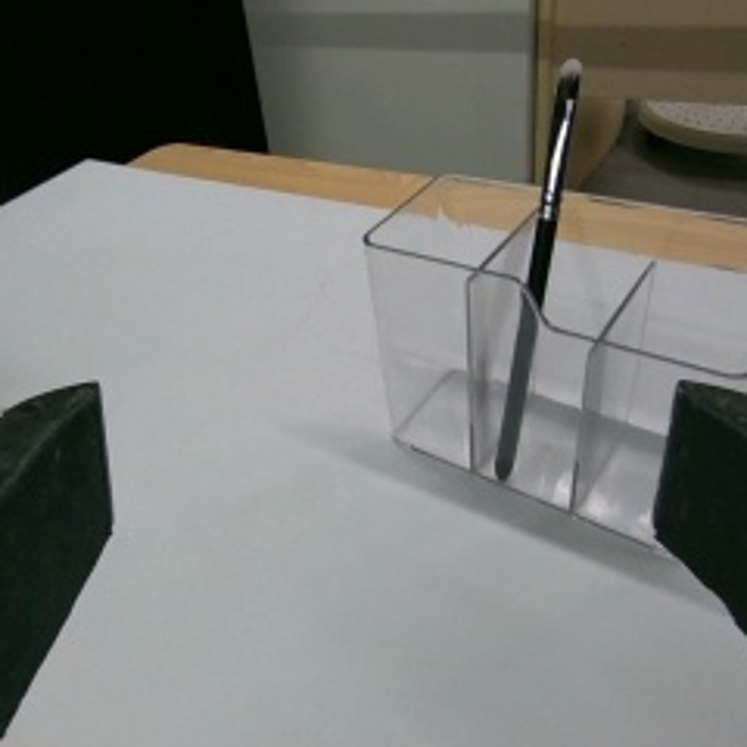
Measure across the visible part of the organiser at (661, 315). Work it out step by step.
Real size ≈ 11.3 cm
Opposite edges: (492, 480), (605, 200)
Apparent size = √((605 − 492)² + (480 − 200)²) = 302 px
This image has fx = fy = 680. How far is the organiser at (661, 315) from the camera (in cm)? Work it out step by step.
Depth = focal length × real size ÷ apparent size = 680 × 11.3 ÷ 302 = 25.4 cm
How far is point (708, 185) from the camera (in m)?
1.593
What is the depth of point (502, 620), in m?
0.227
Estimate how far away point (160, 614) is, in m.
0.251
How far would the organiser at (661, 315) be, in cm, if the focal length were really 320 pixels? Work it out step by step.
Depth = focal length × real size ÷ apparent size = 320 × 11.3 ÷ 302 = 12.0 cm
